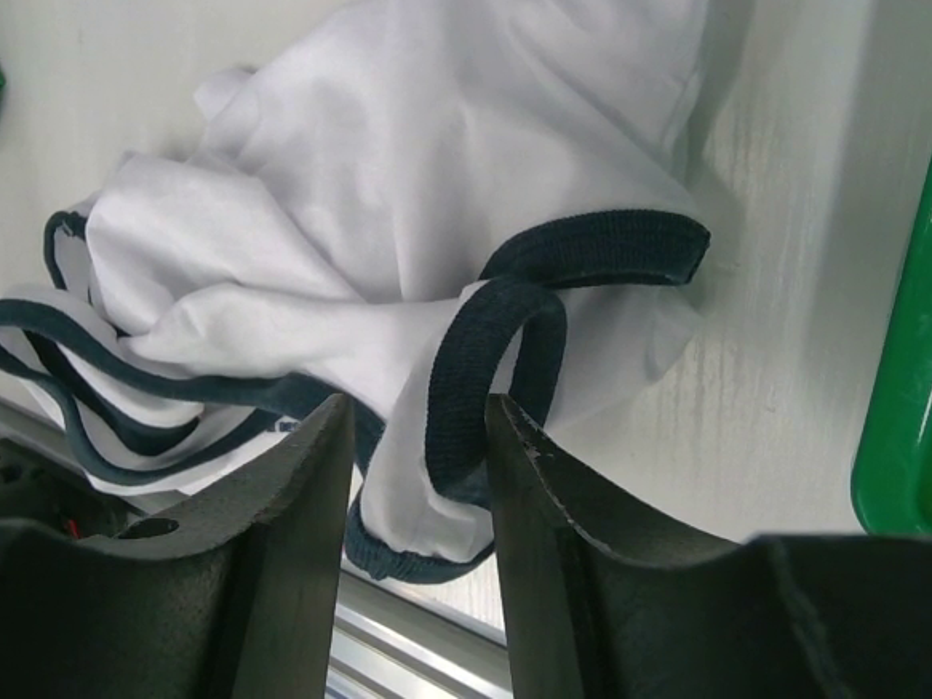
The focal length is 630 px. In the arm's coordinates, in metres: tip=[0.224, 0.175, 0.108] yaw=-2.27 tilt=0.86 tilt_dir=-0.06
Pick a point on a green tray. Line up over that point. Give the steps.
Green tray: pixel (899, 487)
Spot straight below the gripper: (425, 402)
Gap right in the image ≈ 0.096 m
Gap up in the image ≈ -0.008 m
Image right, in the arm's axes = (cos(yaw), sin(yaw)) = (cos(-2.27), sin(-2.27)) = (-0.644, -0.765)
Image up, in the arm's axes = (-sin(yaw), cos(yaw)) = (0.765, -0.644)
Move = gap right * image right + gap up * image up = 0.096 * (-0.644, -0.765) + (-0.008) * (0.765, -0.644) = (-0.068, -0.068) m
Target = tip + move = (0.224, 0.175) + (-0.068, -0.068) = (0.156, 0.107) m
Length of the move = sqrt((-0.068)^2 + (-0.068)^2) = 0.096 m
Already lined up (within 0.02 m)? 0.096 >= 0.02, so no
